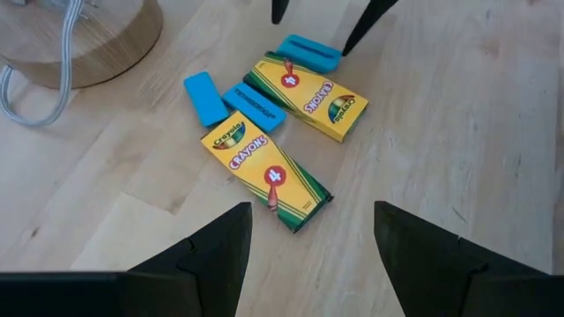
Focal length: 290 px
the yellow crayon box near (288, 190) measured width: 35 mm
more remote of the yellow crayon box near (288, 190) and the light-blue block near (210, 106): the light-blue block
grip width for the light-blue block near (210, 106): 22 mm
